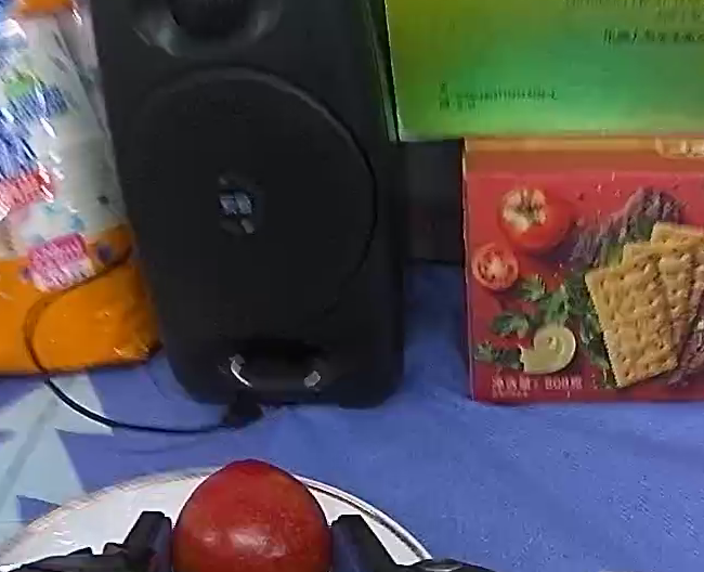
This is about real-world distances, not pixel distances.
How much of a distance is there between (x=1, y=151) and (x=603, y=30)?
1.000ft

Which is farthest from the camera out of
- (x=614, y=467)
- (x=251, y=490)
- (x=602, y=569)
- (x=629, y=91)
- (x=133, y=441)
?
(x=133, y=441)

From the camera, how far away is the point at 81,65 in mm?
422

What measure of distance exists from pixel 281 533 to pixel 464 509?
7.86 inches

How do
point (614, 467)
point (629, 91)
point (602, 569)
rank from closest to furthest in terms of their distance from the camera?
1. point (602, 569)
2. point (614, 467)
3. point (629, 91)

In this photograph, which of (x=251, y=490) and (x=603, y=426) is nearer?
(x=251, y=490)

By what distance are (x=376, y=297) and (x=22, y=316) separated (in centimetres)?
20.0

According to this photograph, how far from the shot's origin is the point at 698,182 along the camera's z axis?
0.305 m

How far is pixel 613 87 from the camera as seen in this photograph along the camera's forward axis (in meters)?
0.343

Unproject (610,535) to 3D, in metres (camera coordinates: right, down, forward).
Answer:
(0.101, 0.093, 0.288)

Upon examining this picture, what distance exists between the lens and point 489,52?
347 millimetres

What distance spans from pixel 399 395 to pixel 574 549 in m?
0.124

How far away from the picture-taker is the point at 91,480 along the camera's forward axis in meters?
0.355

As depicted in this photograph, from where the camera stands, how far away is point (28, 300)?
1.354 ft

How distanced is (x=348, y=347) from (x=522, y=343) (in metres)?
0.078

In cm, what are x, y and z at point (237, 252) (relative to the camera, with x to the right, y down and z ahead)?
(-4.9, -1.4, 34.8)

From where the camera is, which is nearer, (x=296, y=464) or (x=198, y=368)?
(x=296, y=464)

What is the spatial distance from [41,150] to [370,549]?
34.6 cm

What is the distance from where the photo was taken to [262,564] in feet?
0.408

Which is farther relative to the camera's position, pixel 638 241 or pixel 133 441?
pixel 133 441

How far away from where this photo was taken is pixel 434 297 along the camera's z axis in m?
0.451

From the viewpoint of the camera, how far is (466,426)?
0.354 metres

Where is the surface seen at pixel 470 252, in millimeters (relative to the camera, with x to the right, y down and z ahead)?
(49, -14, 334)
